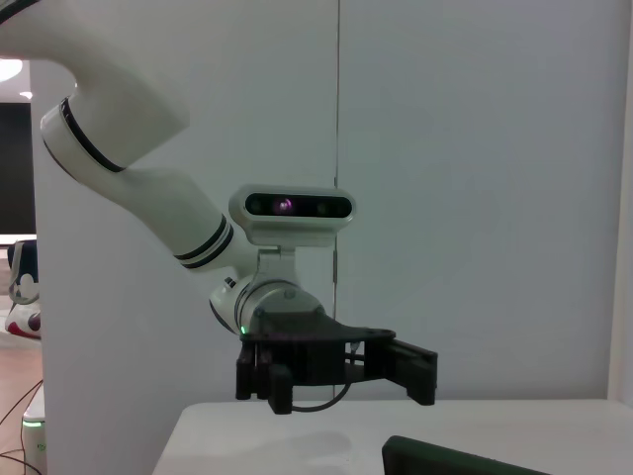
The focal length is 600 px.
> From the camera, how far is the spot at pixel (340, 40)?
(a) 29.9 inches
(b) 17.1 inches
(a)
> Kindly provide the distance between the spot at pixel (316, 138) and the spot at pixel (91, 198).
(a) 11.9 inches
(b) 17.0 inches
(a)
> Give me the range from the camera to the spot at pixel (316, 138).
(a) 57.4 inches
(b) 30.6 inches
(b)
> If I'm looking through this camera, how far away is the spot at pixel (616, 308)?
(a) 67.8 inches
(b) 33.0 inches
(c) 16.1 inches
(b)
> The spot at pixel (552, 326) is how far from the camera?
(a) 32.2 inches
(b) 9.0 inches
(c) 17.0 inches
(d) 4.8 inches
(a)
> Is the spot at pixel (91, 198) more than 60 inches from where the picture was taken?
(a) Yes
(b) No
(b)
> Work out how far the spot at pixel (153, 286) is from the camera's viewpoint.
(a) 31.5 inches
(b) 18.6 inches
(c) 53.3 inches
(a)
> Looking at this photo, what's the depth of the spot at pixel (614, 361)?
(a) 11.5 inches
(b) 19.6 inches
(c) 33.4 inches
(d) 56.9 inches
(c)
